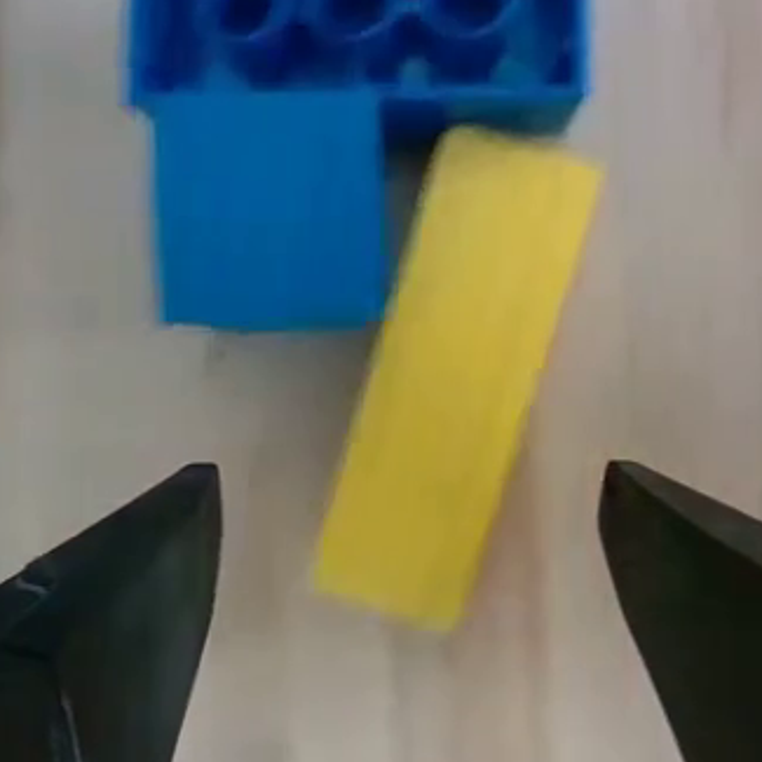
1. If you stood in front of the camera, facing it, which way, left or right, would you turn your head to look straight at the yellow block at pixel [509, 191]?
left
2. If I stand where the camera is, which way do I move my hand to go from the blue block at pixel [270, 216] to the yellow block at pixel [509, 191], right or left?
right
